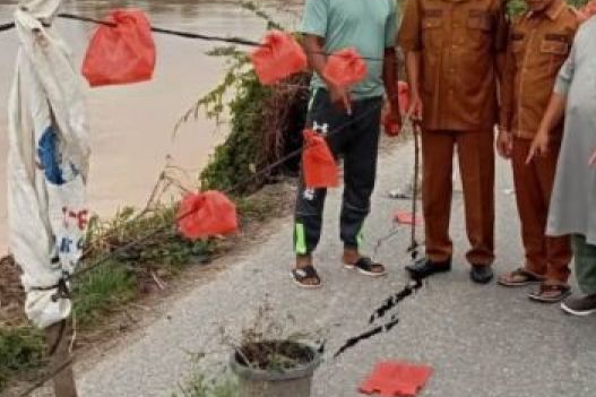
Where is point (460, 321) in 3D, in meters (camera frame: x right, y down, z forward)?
(0.71, 0.54, 4.50)

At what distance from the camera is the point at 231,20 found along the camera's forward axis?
97.8ft

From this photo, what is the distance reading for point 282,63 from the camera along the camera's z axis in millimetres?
4331

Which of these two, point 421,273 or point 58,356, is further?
point 421,273

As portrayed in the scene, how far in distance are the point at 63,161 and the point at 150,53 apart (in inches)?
15.2

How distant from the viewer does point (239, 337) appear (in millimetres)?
4395

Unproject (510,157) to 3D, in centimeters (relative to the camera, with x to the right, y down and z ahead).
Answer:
(102, -19, 486)

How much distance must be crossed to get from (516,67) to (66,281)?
9.12ft

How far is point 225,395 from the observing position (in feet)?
10.5

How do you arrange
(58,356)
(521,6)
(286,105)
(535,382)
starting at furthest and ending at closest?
(521,6)
(286,105)
(535,382)
(58,356)

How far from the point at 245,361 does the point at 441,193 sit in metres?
1.77

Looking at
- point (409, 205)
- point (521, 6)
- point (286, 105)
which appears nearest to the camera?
point (409, 205)

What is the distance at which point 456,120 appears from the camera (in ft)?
15.8

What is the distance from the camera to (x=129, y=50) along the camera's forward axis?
271 cm

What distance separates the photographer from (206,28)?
2595 centimetres

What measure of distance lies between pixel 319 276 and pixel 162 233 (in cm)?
100

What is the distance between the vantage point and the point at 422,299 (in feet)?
15.8

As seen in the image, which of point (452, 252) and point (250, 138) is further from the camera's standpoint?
point (250, 138)

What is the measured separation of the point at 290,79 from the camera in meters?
7.86

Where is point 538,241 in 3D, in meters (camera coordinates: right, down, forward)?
(1.15, 0.21, 4.86)

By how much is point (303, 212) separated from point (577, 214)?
136 centimetres

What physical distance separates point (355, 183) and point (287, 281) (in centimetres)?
59

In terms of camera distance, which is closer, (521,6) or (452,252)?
(452,252)
